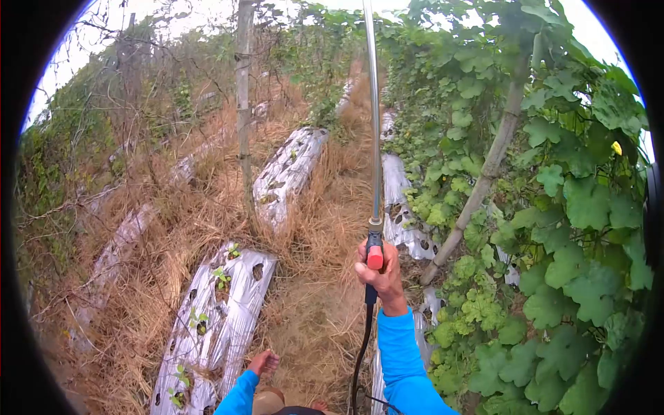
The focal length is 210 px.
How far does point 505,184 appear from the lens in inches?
100.94

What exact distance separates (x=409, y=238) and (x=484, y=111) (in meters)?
1.279

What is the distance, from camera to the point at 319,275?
1632 mm

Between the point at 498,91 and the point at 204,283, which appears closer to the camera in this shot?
the point at 498,91

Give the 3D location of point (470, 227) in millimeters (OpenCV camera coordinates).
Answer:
(830, 65, 1128)

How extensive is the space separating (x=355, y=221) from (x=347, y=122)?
2243 millimetres

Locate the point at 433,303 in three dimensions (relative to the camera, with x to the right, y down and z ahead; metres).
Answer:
(0.758, 0.679, 1.441)

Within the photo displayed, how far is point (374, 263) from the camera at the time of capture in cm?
29.0

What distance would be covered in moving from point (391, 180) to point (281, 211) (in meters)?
1.426

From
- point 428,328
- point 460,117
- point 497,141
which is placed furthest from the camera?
point 428,328

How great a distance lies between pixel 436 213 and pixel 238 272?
1.505m

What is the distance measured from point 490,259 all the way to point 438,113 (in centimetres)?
143.0

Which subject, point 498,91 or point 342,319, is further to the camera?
point 342,319

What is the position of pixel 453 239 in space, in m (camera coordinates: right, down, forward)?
(0.812, 0.158, 1.318)

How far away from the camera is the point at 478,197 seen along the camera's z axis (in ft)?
3.489

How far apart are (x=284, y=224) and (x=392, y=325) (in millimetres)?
1497

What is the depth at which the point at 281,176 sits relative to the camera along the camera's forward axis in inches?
91.78

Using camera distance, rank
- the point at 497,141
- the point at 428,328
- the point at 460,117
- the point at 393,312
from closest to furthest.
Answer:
the point at 393,312, the point at 497,141, the point at 460,117, the point at 428,328

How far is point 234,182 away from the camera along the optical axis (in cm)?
214.2

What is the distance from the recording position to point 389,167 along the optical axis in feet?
9.139

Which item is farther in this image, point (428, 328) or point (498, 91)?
point (428, 328)

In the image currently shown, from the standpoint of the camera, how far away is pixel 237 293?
1.279m

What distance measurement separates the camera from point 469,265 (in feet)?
3.560
